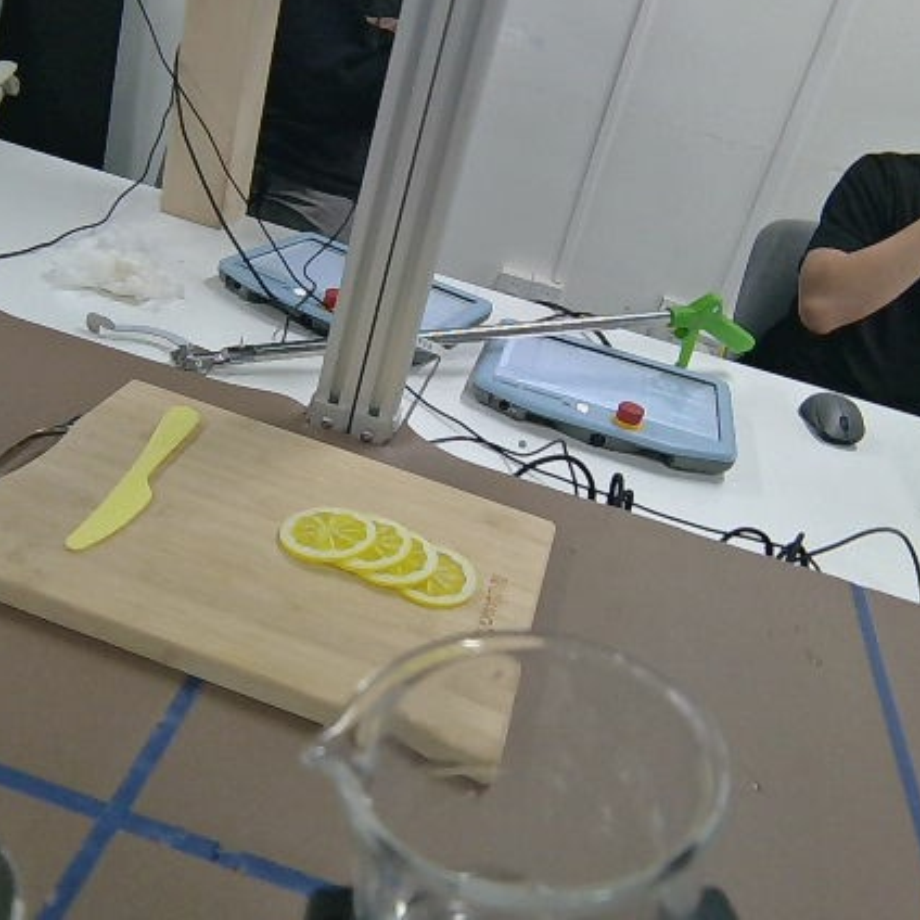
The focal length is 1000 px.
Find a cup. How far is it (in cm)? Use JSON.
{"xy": [521, 773], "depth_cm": 16.0}
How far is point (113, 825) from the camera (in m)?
0.437
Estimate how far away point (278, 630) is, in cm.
54.4
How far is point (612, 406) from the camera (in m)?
1.115
